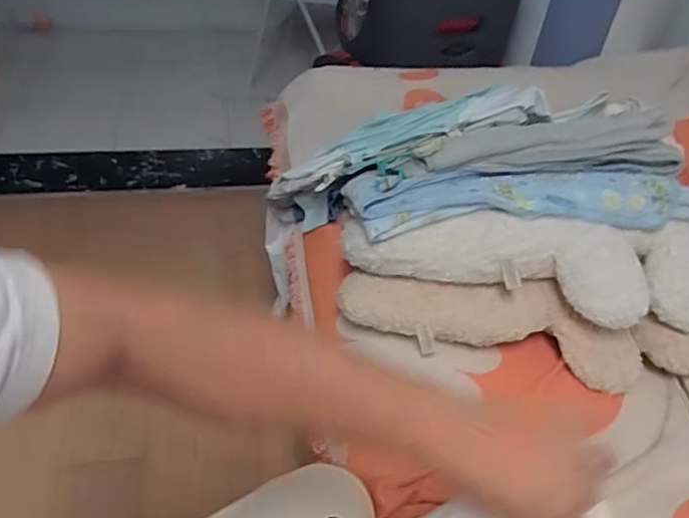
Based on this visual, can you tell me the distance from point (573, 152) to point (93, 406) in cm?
97.1

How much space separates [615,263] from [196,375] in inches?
23.45

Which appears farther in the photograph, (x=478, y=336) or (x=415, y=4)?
(x=415, y=4)

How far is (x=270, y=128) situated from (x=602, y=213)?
61.3cm

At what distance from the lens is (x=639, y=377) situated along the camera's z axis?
794mm

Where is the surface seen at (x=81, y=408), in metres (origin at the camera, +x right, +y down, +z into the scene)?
(-0.514, 0.291, 1.093)

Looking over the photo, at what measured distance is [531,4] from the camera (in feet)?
3.833

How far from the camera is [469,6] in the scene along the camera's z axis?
1157mm

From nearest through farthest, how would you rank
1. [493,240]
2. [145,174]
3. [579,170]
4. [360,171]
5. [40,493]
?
1. [493,240]
2. [579,170]
3. [360,171]
4. [40,493]
5. [145,174]

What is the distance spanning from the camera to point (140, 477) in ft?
3.679

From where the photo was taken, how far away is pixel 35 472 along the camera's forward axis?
42.58 inches

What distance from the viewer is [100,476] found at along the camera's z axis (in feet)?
3.641

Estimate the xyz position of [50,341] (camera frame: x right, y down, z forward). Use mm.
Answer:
(-145, 41, 275)

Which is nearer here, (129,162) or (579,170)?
(579,170)

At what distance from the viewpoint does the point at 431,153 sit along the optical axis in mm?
800

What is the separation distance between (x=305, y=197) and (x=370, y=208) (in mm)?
273

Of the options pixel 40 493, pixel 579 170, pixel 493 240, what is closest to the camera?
pixel 493 240

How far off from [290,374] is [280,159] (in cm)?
83.1

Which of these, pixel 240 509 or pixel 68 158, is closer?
pixel 240 509

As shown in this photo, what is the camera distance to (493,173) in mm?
794

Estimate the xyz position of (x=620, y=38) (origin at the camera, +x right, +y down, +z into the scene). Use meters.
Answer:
(0.589, -0.471, 1.232)

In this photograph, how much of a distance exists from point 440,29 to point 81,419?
1.041m

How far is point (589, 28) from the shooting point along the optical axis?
1.205m
